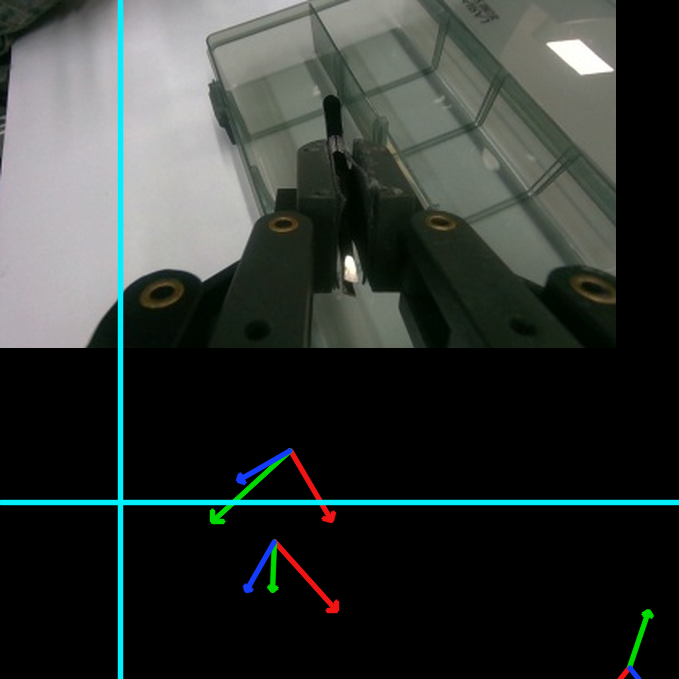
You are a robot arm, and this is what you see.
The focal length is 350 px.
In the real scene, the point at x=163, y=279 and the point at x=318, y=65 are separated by 198 mm, point to point.
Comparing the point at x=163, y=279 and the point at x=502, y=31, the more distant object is the point at x=502, y=31.
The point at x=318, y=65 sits 236 mm from the camera.
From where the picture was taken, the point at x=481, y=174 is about 182 mm away.
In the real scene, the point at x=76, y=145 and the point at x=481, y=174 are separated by 250 mm, point to point.
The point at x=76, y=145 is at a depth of 233 mm.
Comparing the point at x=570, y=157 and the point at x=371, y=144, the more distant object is the point at x=570, y=157.
